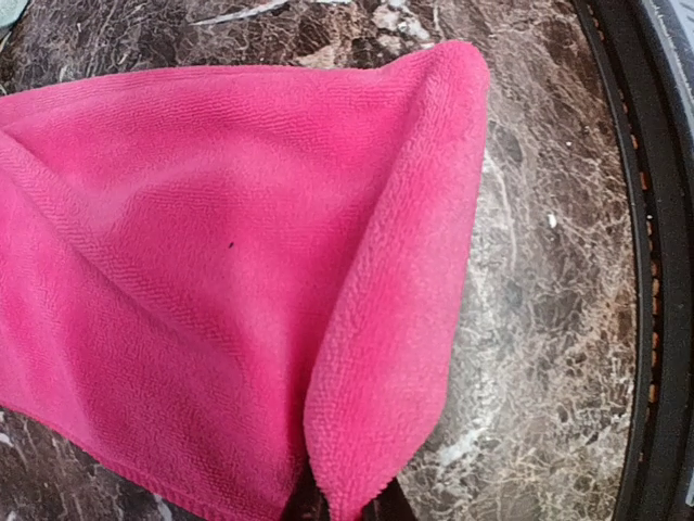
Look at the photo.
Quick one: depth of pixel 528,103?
about 0.125 m
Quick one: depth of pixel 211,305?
about 0.105 m
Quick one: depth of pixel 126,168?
about 0.114 m
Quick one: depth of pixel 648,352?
about 0.117 m
